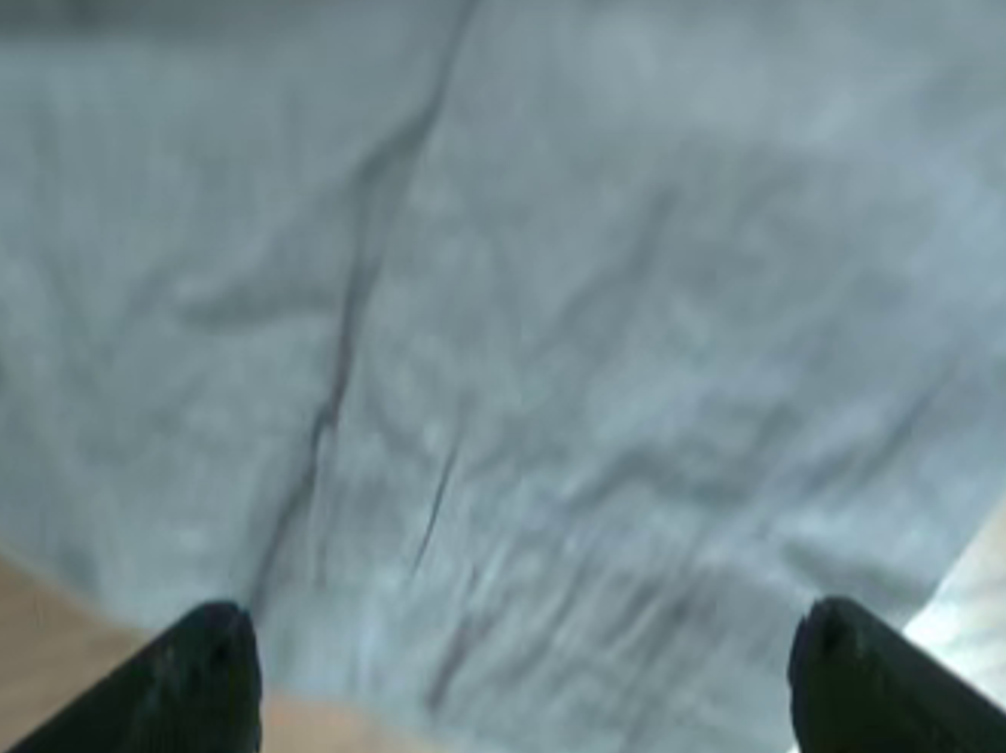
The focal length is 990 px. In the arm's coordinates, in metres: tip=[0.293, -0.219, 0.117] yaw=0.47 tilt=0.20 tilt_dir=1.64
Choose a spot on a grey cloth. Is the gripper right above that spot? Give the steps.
Grey cloth: pixel (483, 257)
Where the gripper would land: (482, 319)
Gap right in the picture ≈ 0.000 m
Gap up in the picture ≈ 0.013 m
Picture right, in the arm's axes = (cos(yaw), sin(yaw)) = (cos(0.47), sin(0.47)) = (0.892, 0.453)
Picture up, in the arm's axes = (-sin(yaw), cos(yaw)) = (-0.453, 0.892)
Move = gap right × picture right + gap up × picture up = 0.000 × (0.892, 0.453) + 0.013 × (-0.453, 0.892) = (-0.006, 0.012) m
Goal = tip + move = (0.293, -0.219) + (-0.006, 0.012) = (0.287, -0.207) m
Distance to move = √((-0.006)² + 0.012²) = 0.013 m
Lined up (within 0.02 m)? 0.013 < 0.02, so yes
